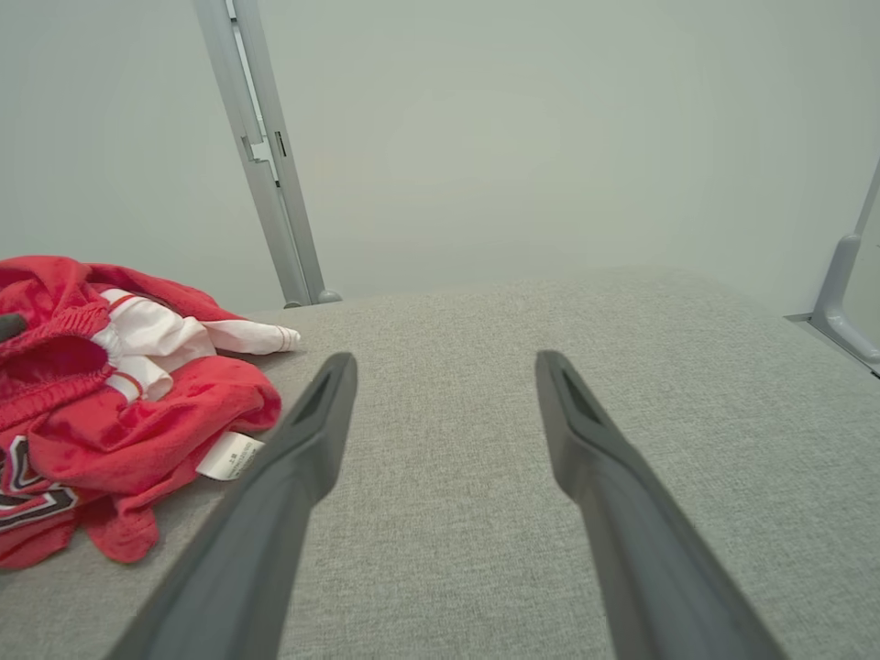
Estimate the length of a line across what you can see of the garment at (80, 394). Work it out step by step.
Physical span ~ 17.0 cm
Edge pixels: (38, 559), (113, 266)
Apparent span = sqrt((113 - 38)**2 + (559 - 266)**2) = 302 px
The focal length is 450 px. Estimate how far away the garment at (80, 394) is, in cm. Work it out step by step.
Depth = focal length * physical span / apparent span = 450 * 17.0 / 302 = 25.3 cm
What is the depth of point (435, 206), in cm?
73.0
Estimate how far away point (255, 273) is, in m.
0.75
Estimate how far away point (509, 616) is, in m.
0.18
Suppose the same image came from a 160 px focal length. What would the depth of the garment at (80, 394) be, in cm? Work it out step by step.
Depth = focal length * physical span / apparent span = 160 * 17.0 / 302 = 9.0 cm
